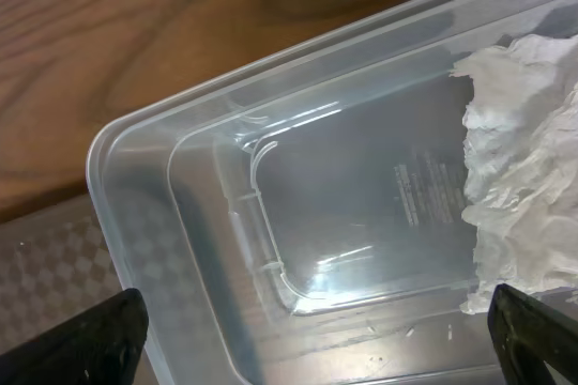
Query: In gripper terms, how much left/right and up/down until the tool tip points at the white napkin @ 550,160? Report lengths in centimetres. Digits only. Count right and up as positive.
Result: (10.5, 2.0)
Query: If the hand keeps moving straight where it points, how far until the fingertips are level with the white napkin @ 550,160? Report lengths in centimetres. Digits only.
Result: 7.2
